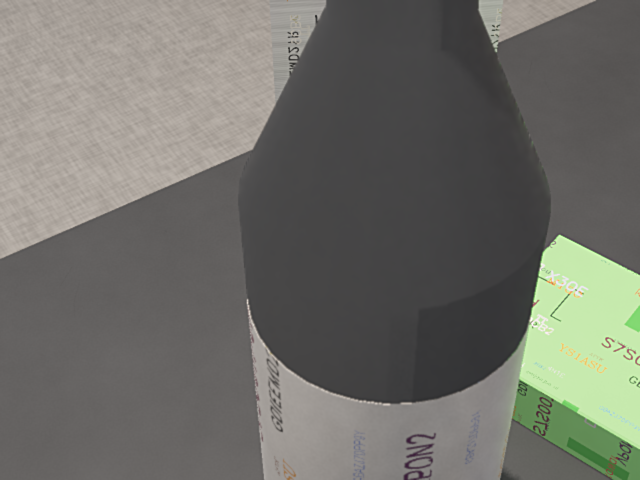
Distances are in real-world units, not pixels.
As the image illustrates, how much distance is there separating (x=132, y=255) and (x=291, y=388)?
248 millimetres

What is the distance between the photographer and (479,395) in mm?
269

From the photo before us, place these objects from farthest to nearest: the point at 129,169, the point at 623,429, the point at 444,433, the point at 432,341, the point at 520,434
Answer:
the point at 129,169
the point at 520,434
the point at 623,429
the point at 444,433
the point at 432,341

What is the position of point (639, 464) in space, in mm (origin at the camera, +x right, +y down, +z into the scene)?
(119, 84, 400)

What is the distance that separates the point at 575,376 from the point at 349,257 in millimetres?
212

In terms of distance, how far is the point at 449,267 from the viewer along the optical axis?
23.3 centimetres

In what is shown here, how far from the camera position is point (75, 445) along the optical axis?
431 mm

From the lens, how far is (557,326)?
17.12 inches

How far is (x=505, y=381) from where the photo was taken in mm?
277

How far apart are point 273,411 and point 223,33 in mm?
1937

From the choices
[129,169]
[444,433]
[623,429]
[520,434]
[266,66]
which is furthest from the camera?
[266,66]

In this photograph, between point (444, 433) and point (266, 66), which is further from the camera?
point (266, 66)

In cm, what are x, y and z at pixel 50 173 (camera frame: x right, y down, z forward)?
(-47.1, -11.6, 187.5)

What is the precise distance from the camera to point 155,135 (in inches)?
76.49

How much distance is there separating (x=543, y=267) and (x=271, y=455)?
0.189m

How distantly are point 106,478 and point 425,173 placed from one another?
248 millimetres

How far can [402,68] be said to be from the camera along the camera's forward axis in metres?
0.215

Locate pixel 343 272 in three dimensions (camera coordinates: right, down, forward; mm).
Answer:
(5, 7, 234)

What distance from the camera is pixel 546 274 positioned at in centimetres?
45.5

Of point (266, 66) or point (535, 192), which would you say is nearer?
point (535, 192)

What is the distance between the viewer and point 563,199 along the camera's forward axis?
0.527 m

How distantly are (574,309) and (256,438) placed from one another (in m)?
0.140

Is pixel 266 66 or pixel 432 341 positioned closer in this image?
pixel 432 341
